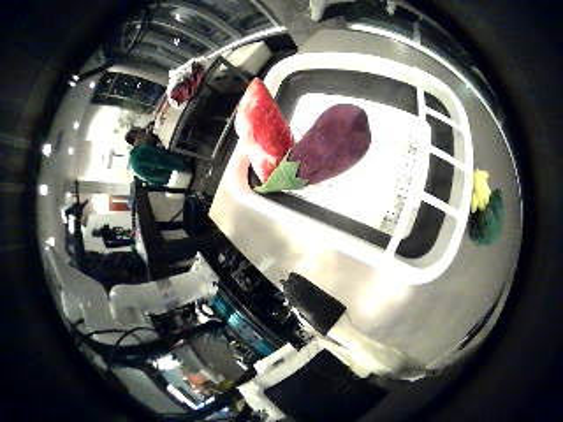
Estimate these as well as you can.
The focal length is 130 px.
### Please report the distance between the lens and the spot at x=329, y=180. Roughly is fine.
Roughly 25 cm.

### distance from camera to the spot at x=240, y=299? Roughly is fine.
About 33 cm from the camera.

### Can you tell how far the spot at x=350, y=264 is from the camera? Roughly is fine.
It's 25 cm away.

### Which is closer to where the photo was taken from, the spot at x=314, y=218 or the spot at x=190, y=162?
The nearer one is the spot at x=314, y=218.

### Depth reading at the spot at x=275, y=157? Roughly is fine.
Estimated at 20 cm.

### How far do you reckon the spot at x=350, y=264 is from the spot at x=190, y=162? Roughly is fine.
I'd say 234 cm.

### What distance separates the spot at x=331, y=94 from the camera? Roughly is fine.
Approximately 23 cm.

